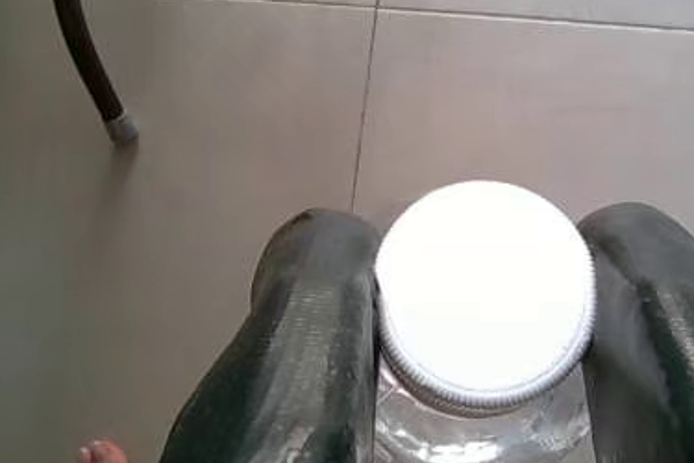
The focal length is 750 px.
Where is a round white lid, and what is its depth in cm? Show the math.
Location: (483, 269)
Endpoints: (478, 181), (494, 412)
Apparent size = sqrt((494 - 478)^2 + (412 - 181)^2) = 232 px
Real size ≈ 2.8 cm
Depth = focal length * real size / apparent size = 750 * 2.8 / 232 = 9.1 cm
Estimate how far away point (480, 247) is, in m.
0.087
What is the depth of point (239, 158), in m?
0.700
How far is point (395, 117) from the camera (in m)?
0.675
